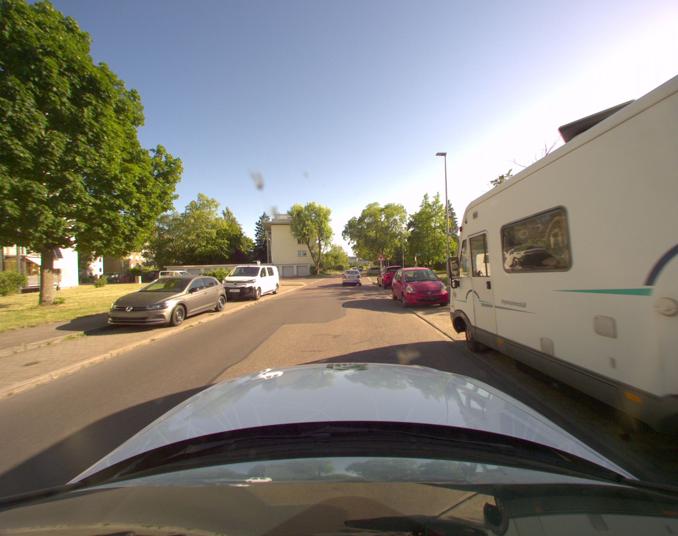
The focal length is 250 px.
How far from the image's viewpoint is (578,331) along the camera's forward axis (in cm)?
229

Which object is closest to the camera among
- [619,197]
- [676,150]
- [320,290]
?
[676,150]

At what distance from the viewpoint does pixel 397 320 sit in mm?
7467

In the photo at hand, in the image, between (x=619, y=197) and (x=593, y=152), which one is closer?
(x=619, y=197)

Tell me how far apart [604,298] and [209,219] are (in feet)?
197

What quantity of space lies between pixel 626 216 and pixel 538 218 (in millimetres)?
865

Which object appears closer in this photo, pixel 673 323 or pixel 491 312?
pixel 673 323

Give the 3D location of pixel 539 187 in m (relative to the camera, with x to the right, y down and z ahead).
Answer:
(2.04, -0.81, 2.65)

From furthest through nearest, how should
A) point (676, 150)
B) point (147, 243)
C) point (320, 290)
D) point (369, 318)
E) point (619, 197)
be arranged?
point (320, 290)
point (147, 243)
point (369, 318)
point (619, 197)
point (676, 150)

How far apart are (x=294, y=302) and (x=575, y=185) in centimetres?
1108

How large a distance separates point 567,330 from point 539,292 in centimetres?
46

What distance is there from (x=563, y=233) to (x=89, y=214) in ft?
44.8

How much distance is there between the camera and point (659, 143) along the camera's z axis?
5.35ft

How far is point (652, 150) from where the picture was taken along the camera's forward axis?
5.44 feet

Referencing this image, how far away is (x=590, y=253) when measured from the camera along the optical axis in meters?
2.13

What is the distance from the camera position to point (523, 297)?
3.01m

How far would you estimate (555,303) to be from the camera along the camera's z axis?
8.28 ft

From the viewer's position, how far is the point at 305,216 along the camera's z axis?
5168cm

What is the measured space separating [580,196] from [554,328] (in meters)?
1.28

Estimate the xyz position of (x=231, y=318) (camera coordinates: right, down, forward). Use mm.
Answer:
(-3857, 1759, 8708)

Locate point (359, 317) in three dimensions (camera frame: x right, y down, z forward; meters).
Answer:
(0.47, 1.57, 7.90)

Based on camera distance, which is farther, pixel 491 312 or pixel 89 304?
pixel 89 304

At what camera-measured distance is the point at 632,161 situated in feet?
5.86
